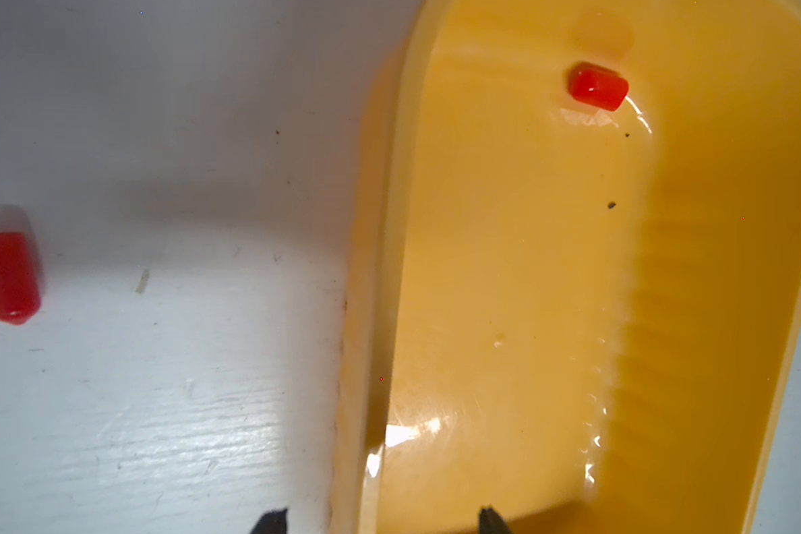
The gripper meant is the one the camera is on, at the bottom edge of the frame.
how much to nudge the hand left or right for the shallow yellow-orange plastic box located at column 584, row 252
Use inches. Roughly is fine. About 4 in to the right, I think.
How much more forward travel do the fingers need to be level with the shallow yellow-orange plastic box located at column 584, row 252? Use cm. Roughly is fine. 12 cm more.
